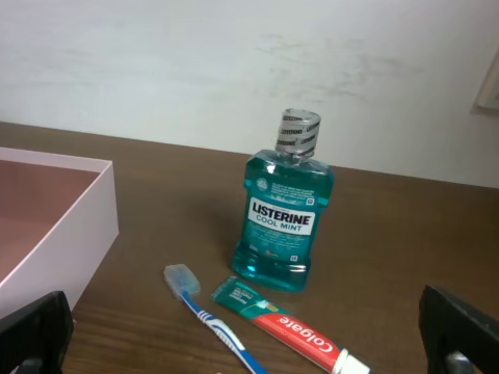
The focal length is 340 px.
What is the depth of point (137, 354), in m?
0.263
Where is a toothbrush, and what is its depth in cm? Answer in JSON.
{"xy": [179, 276], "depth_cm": 31.9}
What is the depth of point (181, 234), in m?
0.402
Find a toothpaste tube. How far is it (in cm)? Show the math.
Position in the image: (322, 351)
Endpoints: (284, 342), (298, 320)
Size in pixels = sqrt((298 - 284)**2 + (342 - 320)**2) = 26 px
Physical size ~ 2.1 cm
Distance = focal length * physical size / size in pixels = 340 * 2.1 / 26 = 27.5 cm
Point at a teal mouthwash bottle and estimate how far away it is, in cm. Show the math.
Position in the image: (288, 178)
Endpoints: (246, 188), (324, 208)
Size in pixels = sqrt((324 - 246)**2 + (208 - 188)**2) = 81 px
Physical size ~ 7.0 cm
Distance = focal length * physical size / size in pixels = 340 * 7.0 / 81 = 29.4 cm
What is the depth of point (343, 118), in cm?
58.5
